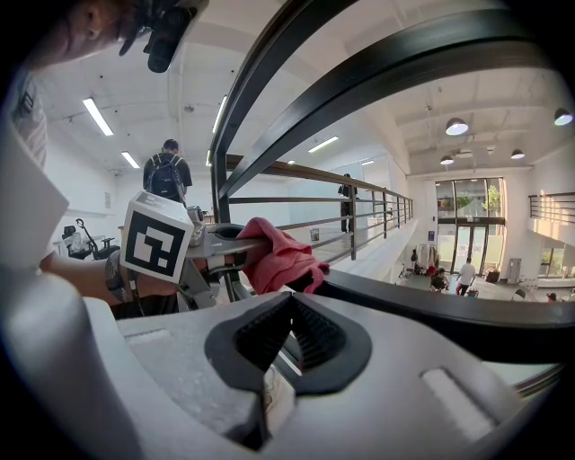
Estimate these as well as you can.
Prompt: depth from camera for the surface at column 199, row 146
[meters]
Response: approximately 3.667 meters

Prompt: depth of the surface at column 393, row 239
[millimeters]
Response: approximately 2152 millimeters

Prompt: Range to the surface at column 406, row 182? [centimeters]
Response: approximately 467.0 centimeters

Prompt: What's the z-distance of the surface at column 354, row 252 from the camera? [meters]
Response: approximately 1.354 meters

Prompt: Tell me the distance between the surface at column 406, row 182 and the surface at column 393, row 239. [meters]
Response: approximately 4.500 meters

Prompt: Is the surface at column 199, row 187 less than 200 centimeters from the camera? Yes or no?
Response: no

